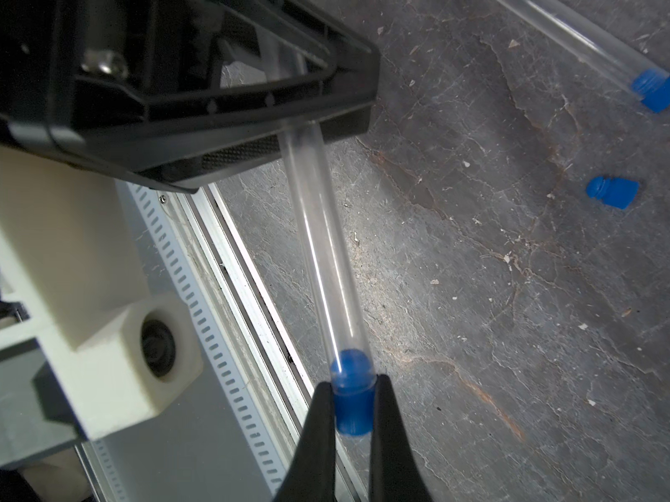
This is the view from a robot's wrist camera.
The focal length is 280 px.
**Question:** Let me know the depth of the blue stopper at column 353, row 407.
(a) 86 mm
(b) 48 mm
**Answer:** a

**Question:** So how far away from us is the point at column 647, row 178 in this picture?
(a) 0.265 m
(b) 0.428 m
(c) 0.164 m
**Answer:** c

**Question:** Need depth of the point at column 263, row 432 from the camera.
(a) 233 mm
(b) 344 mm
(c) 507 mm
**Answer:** b

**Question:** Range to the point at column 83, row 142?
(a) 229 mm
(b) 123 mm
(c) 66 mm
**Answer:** c

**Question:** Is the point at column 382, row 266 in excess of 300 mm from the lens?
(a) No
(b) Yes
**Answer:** a

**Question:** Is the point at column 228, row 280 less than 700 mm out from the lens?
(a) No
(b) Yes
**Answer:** b

